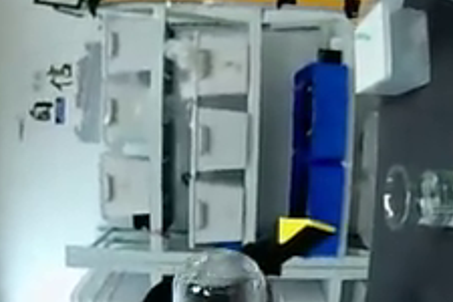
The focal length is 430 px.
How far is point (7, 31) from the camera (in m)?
2.274
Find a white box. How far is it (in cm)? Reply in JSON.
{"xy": [222, 131], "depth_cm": 174.2}
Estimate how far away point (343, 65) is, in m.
1.765
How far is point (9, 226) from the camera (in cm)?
251.2
